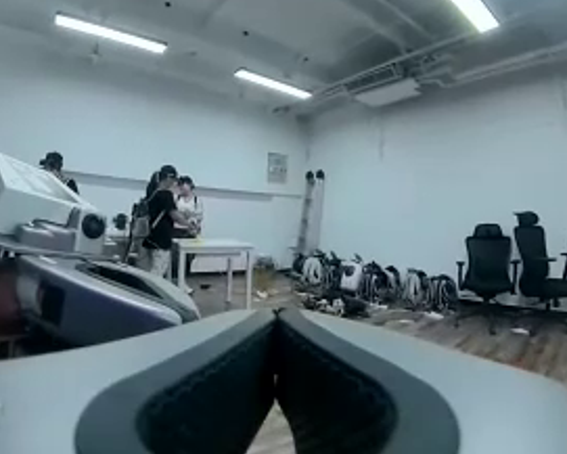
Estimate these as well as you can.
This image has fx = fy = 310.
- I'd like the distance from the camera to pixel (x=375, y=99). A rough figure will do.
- About 448cm
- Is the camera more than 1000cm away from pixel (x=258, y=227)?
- No
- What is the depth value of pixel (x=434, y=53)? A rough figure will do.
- About 344cm
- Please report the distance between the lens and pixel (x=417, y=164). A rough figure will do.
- About 442cm
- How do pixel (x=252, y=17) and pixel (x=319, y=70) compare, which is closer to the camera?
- Pixel (x=252, y=17)
